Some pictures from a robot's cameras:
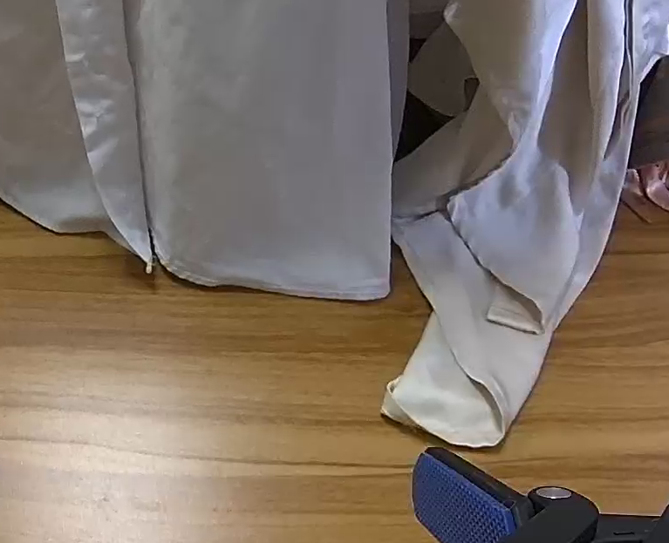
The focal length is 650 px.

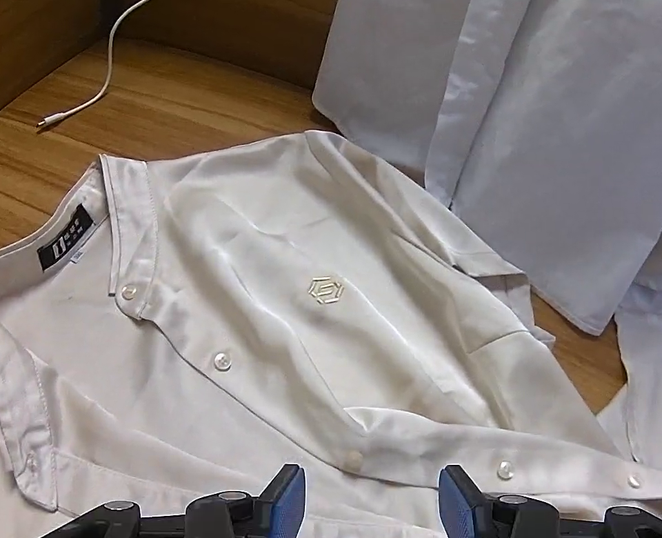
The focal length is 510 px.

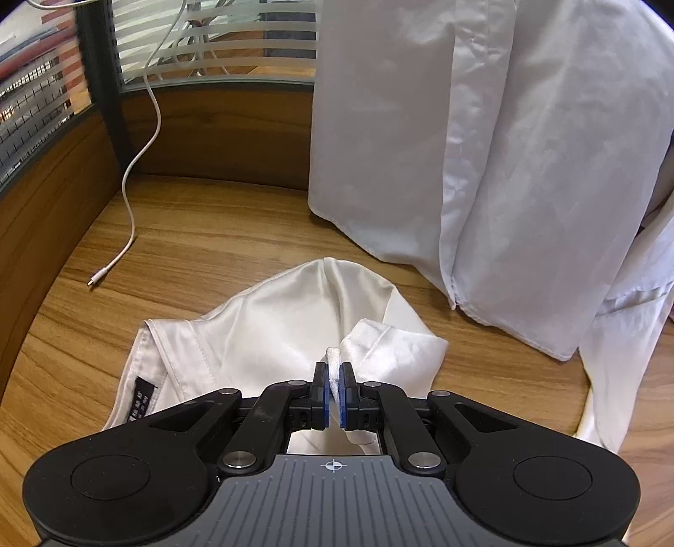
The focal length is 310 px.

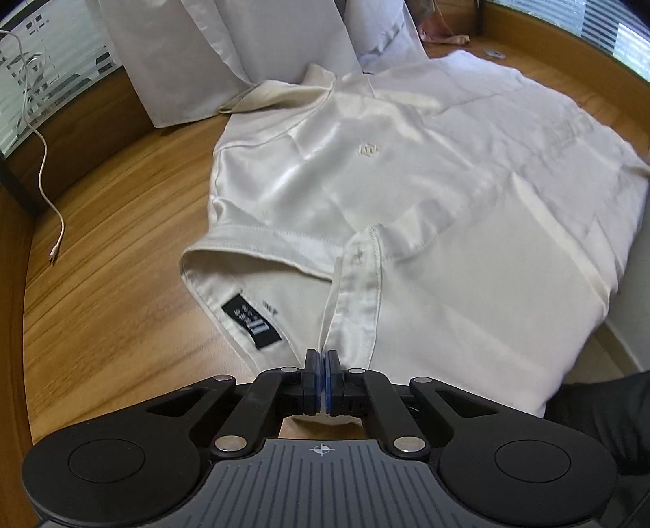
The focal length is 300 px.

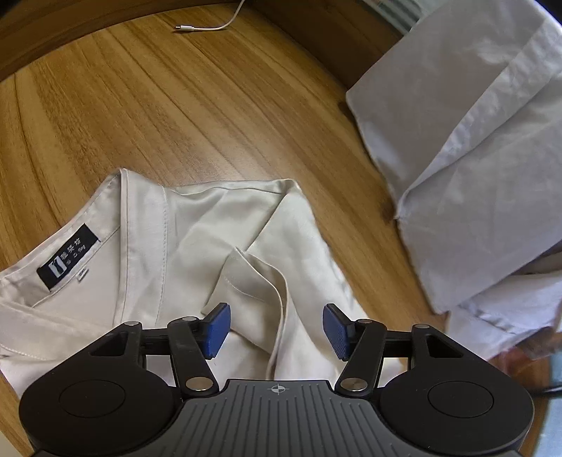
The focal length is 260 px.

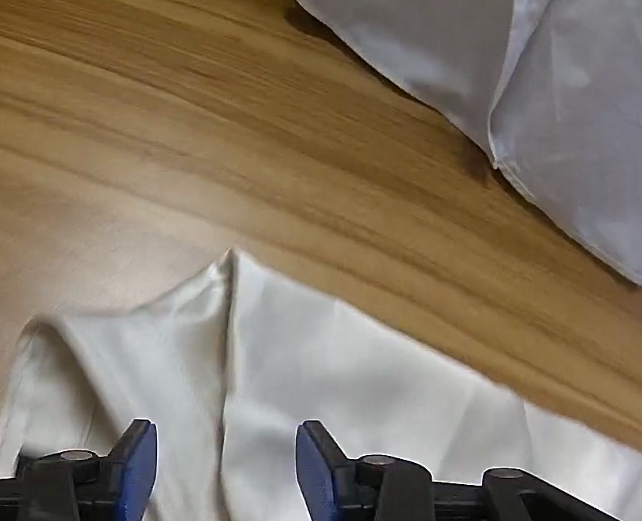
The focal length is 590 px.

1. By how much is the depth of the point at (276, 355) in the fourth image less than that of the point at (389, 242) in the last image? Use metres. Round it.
0.13 m
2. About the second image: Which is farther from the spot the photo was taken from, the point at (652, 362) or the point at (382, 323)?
The point at (652, 362)
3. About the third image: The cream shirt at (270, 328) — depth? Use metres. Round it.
0.25 m
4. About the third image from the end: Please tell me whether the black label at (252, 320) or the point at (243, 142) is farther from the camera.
The point at (243, 142)
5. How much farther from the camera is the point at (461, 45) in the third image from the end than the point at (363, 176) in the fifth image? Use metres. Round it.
0.21 m
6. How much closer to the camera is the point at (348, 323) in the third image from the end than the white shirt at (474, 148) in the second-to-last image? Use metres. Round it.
0.03 m
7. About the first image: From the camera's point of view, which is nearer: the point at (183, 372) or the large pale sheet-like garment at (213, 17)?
The large pale sheet-like garment at (213, 17)
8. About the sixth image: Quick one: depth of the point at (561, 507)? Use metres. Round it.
0.08 m
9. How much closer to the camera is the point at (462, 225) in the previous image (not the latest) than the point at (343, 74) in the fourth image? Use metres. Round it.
0.13 m
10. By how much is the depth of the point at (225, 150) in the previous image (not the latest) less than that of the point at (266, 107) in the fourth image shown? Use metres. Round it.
0.15 m
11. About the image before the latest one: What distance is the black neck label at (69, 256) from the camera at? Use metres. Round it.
0.15 m
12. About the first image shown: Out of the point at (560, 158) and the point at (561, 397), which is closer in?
The point at (561, 397)
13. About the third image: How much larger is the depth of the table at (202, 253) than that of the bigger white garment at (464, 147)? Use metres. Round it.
0.09 m
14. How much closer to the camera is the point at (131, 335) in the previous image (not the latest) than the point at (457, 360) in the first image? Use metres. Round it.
0.35 m
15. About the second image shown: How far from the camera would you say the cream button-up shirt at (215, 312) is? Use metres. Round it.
0.32 m
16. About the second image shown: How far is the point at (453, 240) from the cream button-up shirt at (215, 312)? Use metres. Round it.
0.17 m
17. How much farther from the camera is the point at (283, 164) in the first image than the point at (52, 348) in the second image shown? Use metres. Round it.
0.11 m
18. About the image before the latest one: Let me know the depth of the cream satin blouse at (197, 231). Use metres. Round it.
0.19 m
